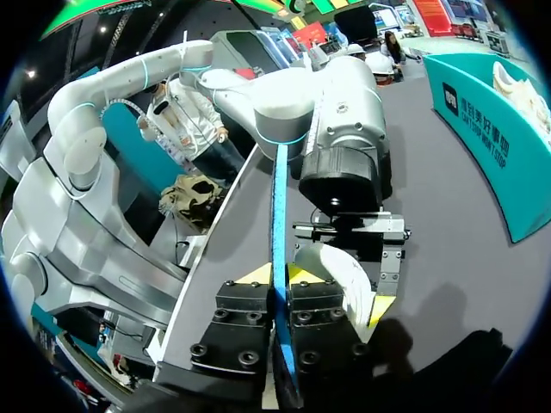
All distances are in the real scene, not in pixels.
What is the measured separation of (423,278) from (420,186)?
0.471 ft

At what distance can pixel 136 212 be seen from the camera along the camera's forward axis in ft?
2.49

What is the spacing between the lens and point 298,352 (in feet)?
0.16

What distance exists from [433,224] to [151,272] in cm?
82.3

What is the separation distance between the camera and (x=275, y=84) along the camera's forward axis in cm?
23.7

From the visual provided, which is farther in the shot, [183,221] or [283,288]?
[183,221]

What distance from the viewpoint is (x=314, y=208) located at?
324 millimetres

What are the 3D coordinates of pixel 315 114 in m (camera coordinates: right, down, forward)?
(0.051, -0.119, 0.235)

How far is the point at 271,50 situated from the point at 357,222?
21.736 ft

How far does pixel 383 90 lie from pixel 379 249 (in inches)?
22.51

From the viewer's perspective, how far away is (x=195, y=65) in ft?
1.20

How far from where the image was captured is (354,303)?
119mm

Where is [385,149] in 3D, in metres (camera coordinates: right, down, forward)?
(0.132, -0.061, 0.195)

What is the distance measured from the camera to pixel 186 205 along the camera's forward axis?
1.67 m

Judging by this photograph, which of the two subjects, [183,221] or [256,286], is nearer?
[256,286]

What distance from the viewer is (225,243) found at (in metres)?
0.41

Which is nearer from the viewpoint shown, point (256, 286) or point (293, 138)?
point (256, 286)

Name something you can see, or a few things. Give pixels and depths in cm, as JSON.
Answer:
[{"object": "insole", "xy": [280, 197], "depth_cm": 10.6}]
